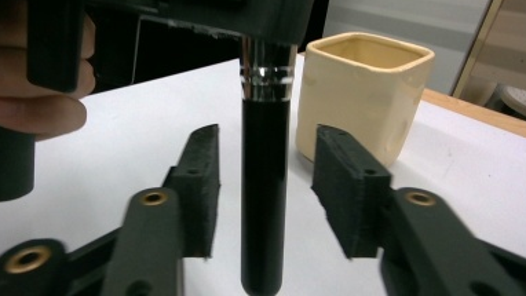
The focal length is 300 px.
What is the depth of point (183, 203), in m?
0.07
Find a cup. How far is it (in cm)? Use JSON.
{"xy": [364, 97], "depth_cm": 21.5}
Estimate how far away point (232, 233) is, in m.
0.22
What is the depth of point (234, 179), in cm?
27.2
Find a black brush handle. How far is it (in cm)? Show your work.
Location: (263, 193)
Endpoints: (242, 166), (286, 168)
Size in the image = √((286 − 242)² + (168 − 166)²) = 44 px
True size ≈ 1.5 cm
Distance from the camera = focal length × true size ÷ size in the image = 300 × 1.5 ÷ 44 = 10.2 cm
